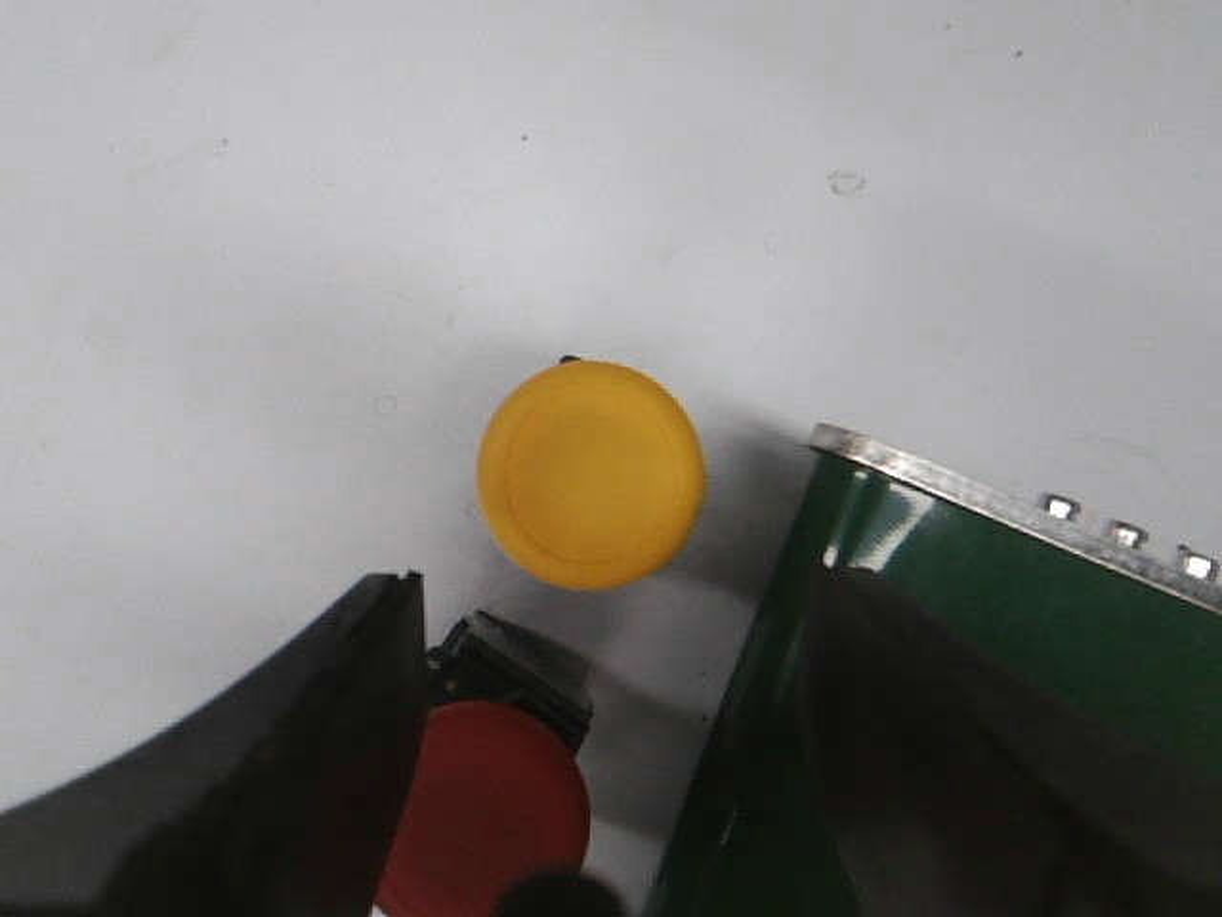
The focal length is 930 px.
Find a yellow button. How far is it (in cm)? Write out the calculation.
Position in the image: (592, 459)
Edges: (478, 474), (705, 474)
Size in pixels = 705 - 478 = 227 px
Real size ≈ 3.8 cm
Depth = focal length · real size / size in pixels = 930 · 3.8 / 227 = 15.6 cm
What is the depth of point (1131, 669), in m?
0.164
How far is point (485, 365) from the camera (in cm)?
22.9
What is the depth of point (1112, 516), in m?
0.238
